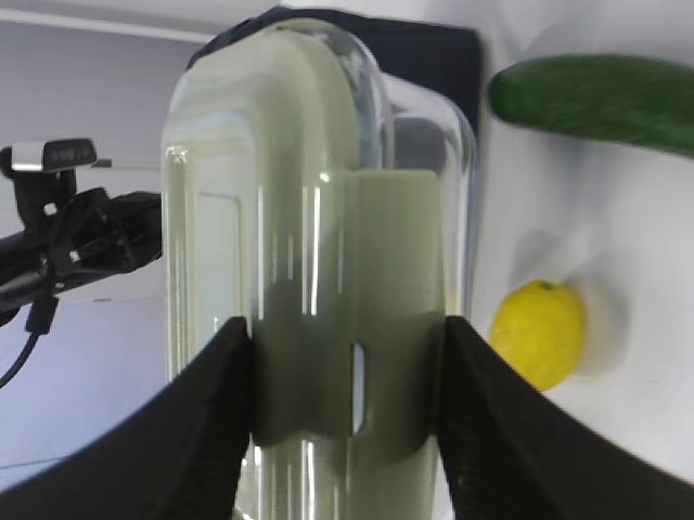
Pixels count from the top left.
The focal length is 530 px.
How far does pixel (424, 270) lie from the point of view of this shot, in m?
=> Estimated at 0.102 m.
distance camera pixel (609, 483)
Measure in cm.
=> Around 6.1 cm.
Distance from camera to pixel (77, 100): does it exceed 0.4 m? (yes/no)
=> Yes
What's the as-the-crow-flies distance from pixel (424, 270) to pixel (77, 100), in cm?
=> 106.1 cm or so.
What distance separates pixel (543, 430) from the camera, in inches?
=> About 2.9 in.
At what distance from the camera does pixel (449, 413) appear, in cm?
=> Maybe 10.2 cm.
